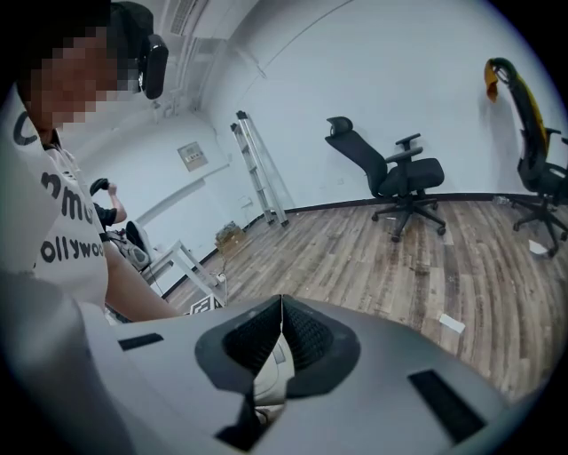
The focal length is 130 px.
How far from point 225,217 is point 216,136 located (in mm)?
1829

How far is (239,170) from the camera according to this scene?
266.2 centimetres

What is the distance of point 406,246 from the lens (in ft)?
2.59

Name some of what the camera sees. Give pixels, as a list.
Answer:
- ladder [256,170]

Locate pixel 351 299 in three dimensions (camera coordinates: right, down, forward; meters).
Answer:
(0.423, 0.441, 0.728)

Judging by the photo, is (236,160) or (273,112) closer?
(273,112)

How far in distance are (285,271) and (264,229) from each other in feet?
4.23

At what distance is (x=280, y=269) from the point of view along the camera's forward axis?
4.244ft

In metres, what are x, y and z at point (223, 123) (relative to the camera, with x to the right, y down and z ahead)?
(-1.174, -2.037, 2.086)

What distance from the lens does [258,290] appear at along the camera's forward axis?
1.18m

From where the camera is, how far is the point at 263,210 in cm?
239.7

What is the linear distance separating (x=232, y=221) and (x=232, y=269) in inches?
48.31

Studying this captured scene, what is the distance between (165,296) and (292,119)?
3.66m

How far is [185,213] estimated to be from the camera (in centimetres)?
222.4

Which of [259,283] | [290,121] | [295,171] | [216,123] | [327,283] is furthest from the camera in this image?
[216,123]

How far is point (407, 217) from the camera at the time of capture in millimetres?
874

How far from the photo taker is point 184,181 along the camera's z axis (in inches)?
83.63

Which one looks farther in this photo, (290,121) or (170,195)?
(170,195)
